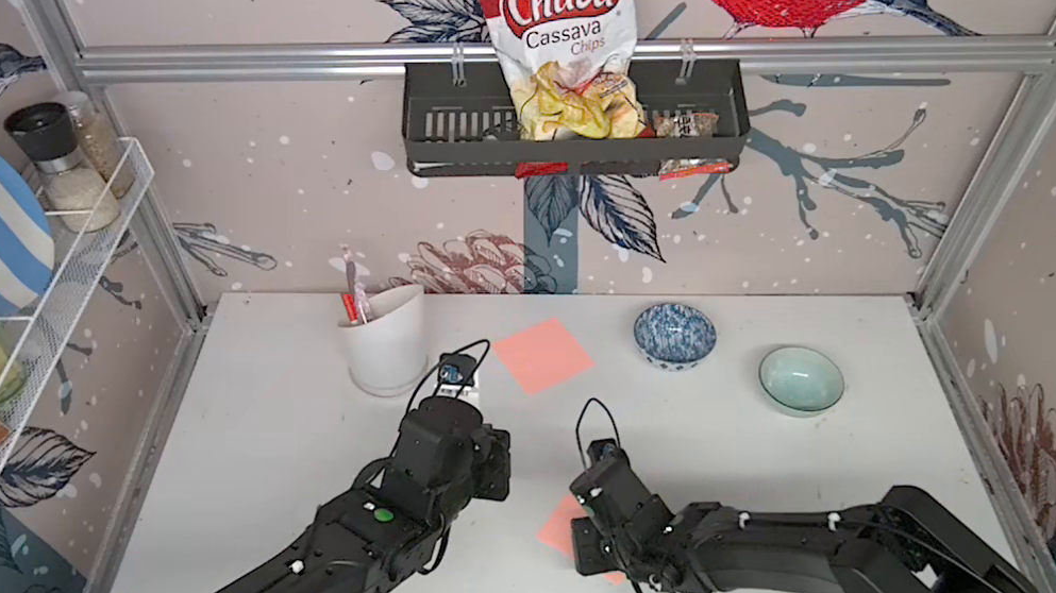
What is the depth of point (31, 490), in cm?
90.1
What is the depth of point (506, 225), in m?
1.193
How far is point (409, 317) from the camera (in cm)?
100.4
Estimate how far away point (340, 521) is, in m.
0.610
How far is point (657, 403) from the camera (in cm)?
111.2
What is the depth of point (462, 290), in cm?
126.7
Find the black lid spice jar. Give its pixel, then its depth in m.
(82, 199), 0.849 m
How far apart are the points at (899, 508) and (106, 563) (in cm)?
95.2
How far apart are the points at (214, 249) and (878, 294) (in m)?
1.065
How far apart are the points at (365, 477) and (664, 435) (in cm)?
53.2
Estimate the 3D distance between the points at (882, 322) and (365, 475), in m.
0.907
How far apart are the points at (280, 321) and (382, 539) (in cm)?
72.2
